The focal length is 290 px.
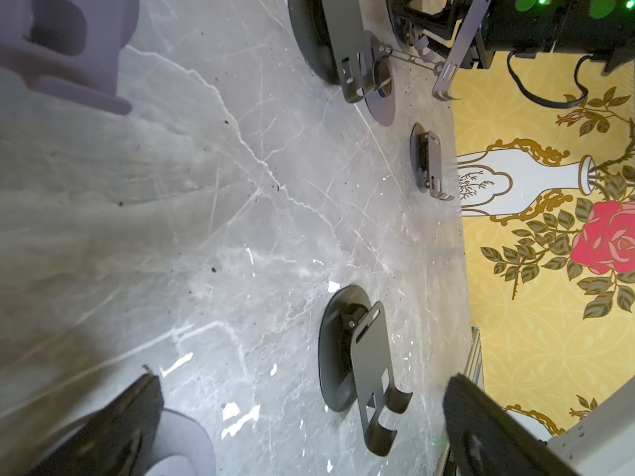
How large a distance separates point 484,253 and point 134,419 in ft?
2.349

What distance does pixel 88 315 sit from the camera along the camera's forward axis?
92 mm

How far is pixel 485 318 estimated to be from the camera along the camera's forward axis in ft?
2.298

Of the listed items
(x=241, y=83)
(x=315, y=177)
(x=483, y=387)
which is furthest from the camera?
(x=483, y=387)

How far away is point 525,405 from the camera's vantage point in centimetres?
70.6

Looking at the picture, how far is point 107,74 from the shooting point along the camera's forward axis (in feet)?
0.269

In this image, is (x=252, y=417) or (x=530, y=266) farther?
(x=530, y=266)

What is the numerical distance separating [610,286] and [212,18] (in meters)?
0.754

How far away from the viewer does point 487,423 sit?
76mm

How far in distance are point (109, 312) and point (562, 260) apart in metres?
0.741

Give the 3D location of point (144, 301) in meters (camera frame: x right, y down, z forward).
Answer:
(-0.065, 0.022, 0.107)

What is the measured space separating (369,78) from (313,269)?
0.154 meters

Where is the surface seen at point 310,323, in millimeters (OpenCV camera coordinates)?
(-6, 51, 191)

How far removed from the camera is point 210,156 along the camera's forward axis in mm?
132

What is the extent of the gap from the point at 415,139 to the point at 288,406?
326 millimetres

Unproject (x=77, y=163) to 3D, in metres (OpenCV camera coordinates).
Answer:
(-0.079, -0.023, 0.090)

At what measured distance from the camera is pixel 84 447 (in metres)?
0.065

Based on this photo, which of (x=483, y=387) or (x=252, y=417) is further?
(x=483, y=387)

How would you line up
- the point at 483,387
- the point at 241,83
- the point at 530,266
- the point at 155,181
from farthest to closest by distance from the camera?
the point at 483,387
the point at 530,266
the point at 241,83
the point at 155,181

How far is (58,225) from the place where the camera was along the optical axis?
3.38 inches

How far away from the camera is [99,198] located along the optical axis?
9.5cm

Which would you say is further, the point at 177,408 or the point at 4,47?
the point at 177,408

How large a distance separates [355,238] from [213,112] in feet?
0.482
